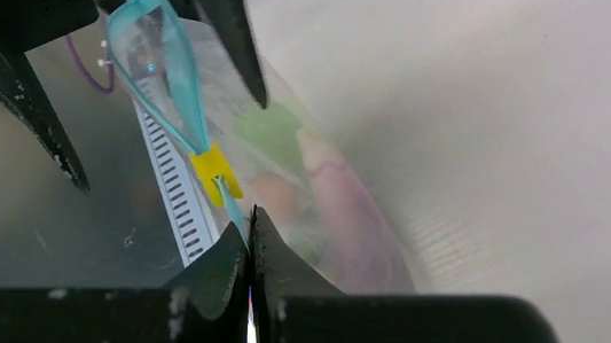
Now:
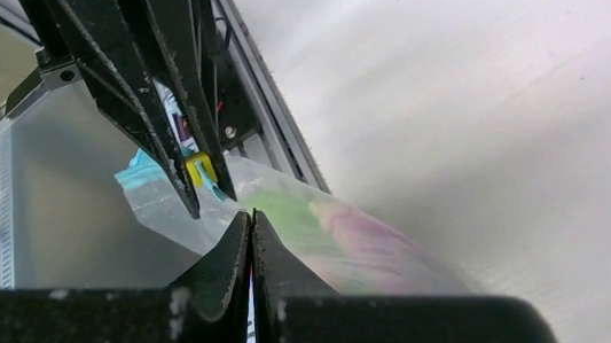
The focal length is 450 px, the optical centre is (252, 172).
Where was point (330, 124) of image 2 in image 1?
[294, 70]
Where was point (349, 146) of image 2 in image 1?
[312, 94]
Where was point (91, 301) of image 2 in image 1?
on the gripper
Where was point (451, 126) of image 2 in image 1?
[415, 78]
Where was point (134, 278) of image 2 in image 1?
[87, 223]
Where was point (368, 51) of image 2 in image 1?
out of view
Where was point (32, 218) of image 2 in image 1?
out of view
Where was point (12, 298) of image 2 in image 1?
on the gripper
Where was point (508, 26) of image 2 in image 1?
out of view
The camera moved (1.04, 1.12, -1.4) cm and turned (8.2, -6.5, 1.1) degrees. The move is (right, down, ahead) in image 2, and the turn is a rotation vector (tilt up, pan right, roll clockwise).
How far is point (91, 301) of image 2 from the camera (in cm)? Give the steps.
Match in image 1: it moves with the camera, so can't triangulate
Estimated depth ≈ 3.5 cm
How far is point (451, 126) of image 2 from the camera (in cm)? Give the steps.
Match in image 1: (415, 78)
Lens distortion: small
Corrected for the turn = (415, 78) rotated by (-8.2, 6.5, -1.1) degrees = (470, 137)
Parallax in x = 470 - 451 = 19 px
Pixels from centre = 470 - 252 = 218 px
Depth = (focal length * move right - pixels from centre * move ahead) / parallax = (450 * 1.04 - 218 * (-1.4)) / 19 = (468 - (-305.2)) / 19 = 773.2 / 19 = 40.7 cm
